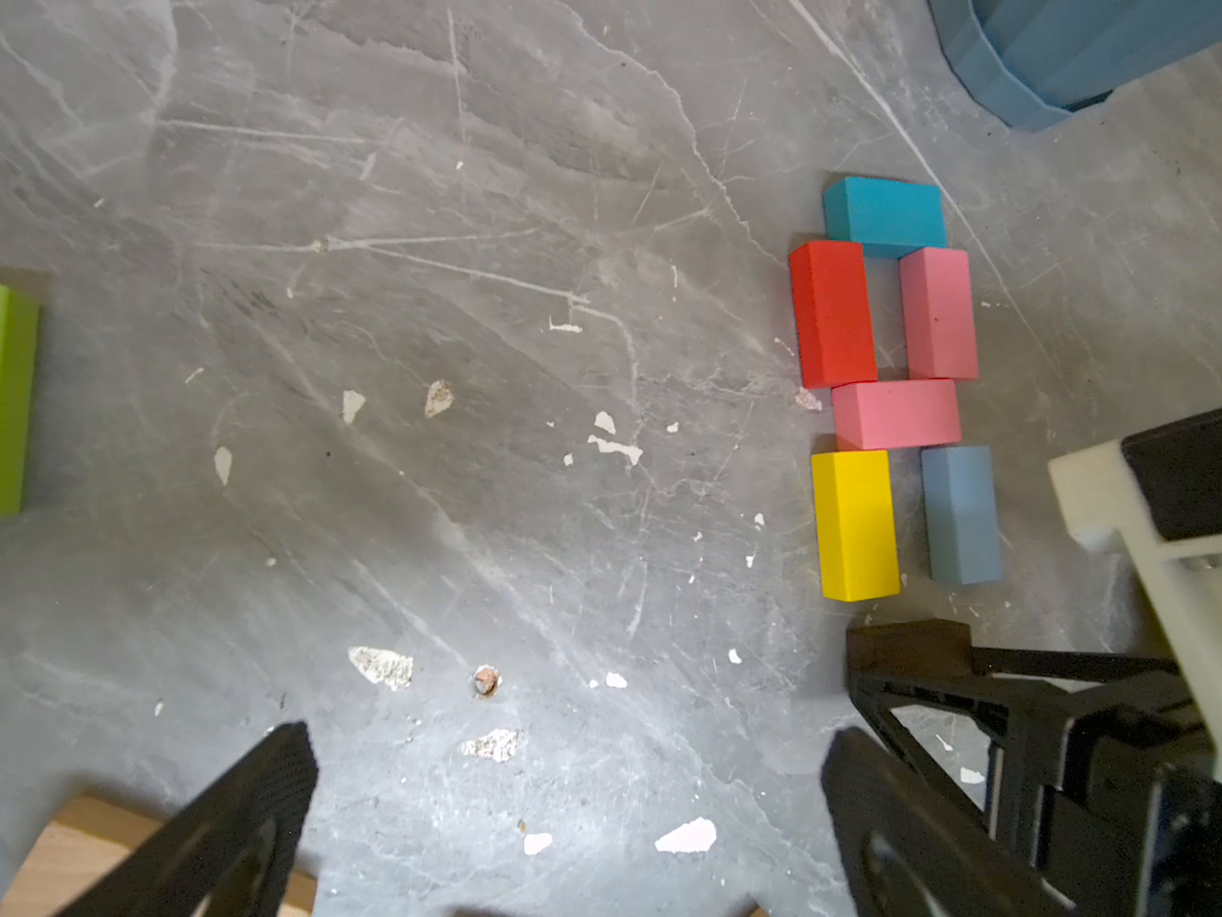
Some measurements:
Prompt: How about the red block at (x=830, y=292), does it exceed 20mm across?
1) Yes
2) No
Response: 1

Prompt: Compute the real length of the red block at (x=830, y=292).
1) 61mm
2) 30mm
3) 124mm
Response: 1

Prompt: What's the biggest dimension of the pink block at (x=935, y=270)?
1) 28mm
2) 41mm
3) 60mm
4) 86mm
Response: 3

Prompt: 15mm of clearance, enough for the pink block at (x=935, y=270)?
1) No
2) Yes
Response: 1

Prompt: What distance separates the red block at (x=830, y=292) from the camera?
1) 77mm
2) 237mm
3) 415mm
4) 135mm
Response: 2

